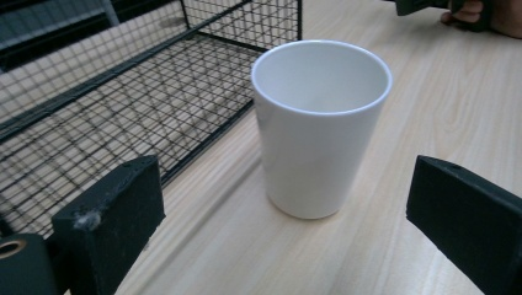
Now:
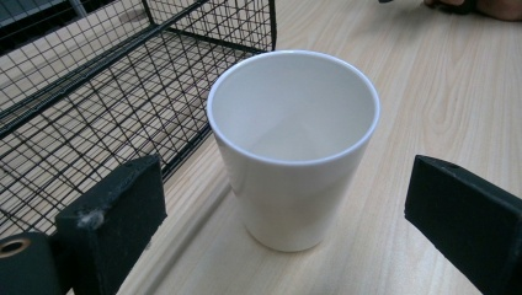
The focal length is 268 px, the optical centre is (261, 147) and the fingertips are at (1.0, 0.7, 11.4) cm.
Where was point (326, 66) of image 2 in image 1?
[348, 54]
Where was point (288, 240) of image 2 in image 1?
[306, 207]
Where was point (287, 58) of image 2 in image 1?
[314, 46]
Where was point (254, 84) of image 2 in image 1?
[284, 67]
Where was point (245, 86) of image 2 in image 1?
[276, 68]
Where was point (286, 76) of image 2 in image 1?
[312, 63]
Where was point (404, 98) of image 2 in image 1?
[417, 101]
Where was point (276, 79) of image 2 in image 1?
[303, 64]
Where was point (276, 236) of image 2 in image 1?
[296, 199]
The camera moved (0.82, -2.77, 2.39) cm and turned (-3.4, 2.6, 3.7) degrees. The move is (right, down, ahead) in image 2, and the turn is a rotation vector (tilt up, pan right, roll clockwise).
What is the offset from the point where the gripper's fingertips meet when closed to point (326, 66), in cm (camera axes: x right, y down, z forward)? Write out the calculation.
Same point in image 1: (348, 54)
Lens distortion: small
Corrected for the turn = (348, 54) rotated by (3.4, -2.6, -3.7) degrees = (330, 32)
Disparity in y = 32 - 66 = -34 px
Pixels from centre = 32 - 147 = -115 px
Depth = (focal length · move down - pixels from centre · move ahead) / disparity = (268 · (-2.77) - (-115) · 2.39) / (-34) = (-742.36 - (-274.85)) / (-34) = -467.51 / (-34) = 13.8 cm
Right of the camera = (x - centre x) · depth / focal length = (326 - 261) · 13.8 / 268 = 3.3 cm
Down from the camera = (y - centre y) · depth / focal length = (66 - 147) · 13.8 / 268 = -4.2 cm
From the fingertips = (right, down, depth) - fingertips = (3.3, -4.2, 13.8) - (1.0, 0.7, 11.4) = (2.3, -4.9, 2.4) cm
Would closing now pinch that exact spot? no
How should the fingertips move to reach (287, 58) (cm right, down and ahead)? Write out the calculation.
Same point in image 1: (314, 46)
Lens distortion: small
Corrected for the turn = (314, 46) rotated by (3.4, -2.6, -3.7) degrees = (295, 25)
Disparity in y = 25 - 58 = -33 px
Pixels from centre = 25 - 147 = -122 px
Depth = (focal length · move down - pixels from centre · move ahead) / disparity = (268 · (-2.77) - (-122) · 2.39) / (-33) = (-742.36 - (-291.58)) / (-33) = -450.78 / (-33) = 13.7 cm
Right of the camera = (x - centre x) · depth / focal length = (287 - 261) · 13.7 / 268 = 1.3 cm
Down from the camera = (y - centre y) · depth / focal length = (58 - 147) · 13.7 / 268 = -4.5 cm
From the fingertips = (right, down, depth) - fingertips = (1.3, -4.5, 13.7) - (1.0, 0.7, 11.4) = (0.3, -5.2, 2.3) cm
Would closing now pinch that exact spot? no
